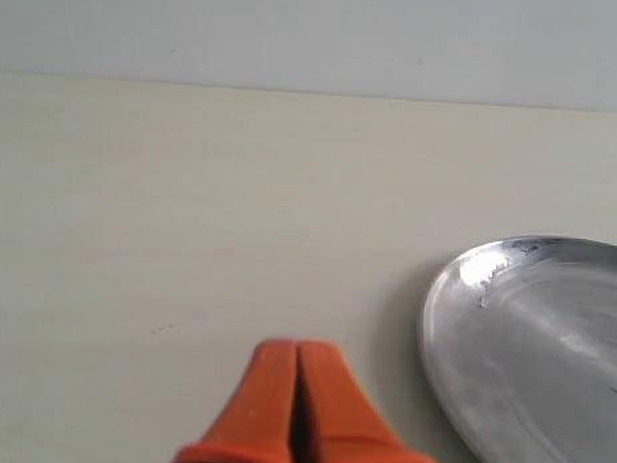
Prompt: In this image, which is closer: pixel <231, 427> or pixel <250, 292>? Answer in JSON.
Response: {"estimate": "pixel <231, 427>"}

Prompt: At what distance from the camera does pixel <402, 356> appear, in inches? Answer in JSON.
Response: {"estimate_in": 14.9}

Prompt: Depth to pixel <124, 360>, please. (in inches) Answer in JSON.
Response: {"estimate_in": 13.8}

Prompt: Report the depth value at pixel <246, 9>. (in inches) Answer in JSON.
Response: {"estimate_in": 24.2}

Prompt: Out of pixel <155, 325> and pixel <206, 247>, which one is the farther away? Answer in JSON.
Response: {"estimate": "pixel <206, 247>"}

Prompt: For the log: distance between pixel <231, 427> and pixel <246, 9>, in inches? Answer in JSON.
Response: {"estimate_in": 22.9}

